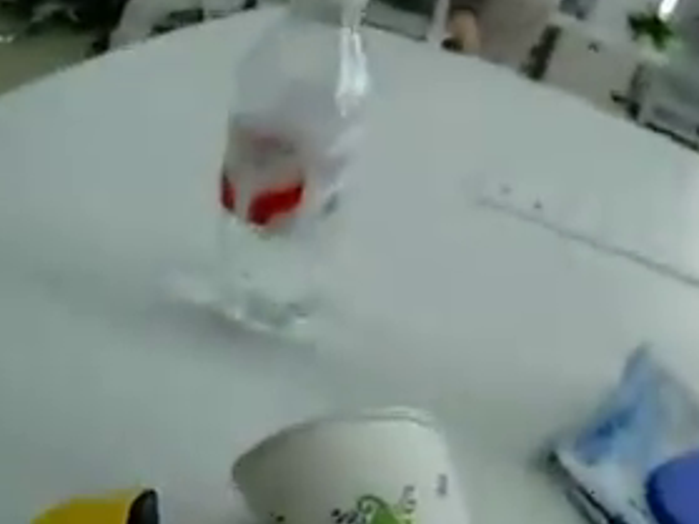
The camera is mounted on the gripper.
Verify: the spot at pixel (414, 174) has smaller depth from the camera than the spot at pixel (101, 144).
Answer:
no
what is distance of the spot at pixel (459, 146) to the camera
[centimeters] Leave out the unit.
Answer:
53.3
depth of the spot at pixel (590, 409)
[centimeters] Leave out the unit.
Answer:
26.2
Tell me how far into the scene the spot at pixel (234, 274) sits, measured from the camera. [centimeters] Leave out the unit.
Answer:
24.8
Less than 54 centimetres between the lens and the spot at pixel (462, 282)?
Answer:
yes
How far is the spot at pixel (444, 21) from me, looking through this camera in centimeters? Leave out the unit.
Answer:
219.6
